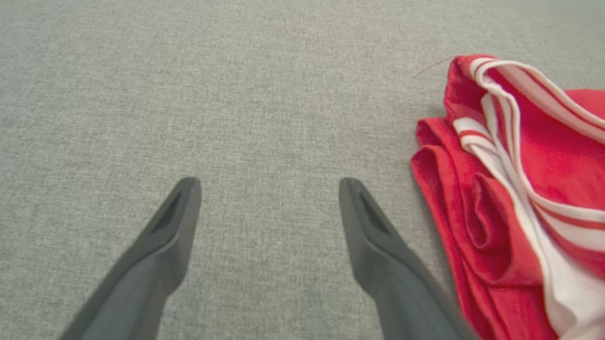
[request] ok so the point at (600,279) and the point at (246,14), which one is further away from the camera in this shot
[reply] the point at (246,14)
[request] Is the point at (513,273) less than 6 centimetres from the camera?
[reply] no
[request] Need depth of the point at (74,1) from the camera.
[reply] 25.5 centimetres
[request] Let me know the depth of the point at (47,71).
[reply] 19.2 centimetres
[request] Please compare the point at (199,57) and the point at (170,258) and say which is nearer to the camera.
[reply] the point at (170,258)
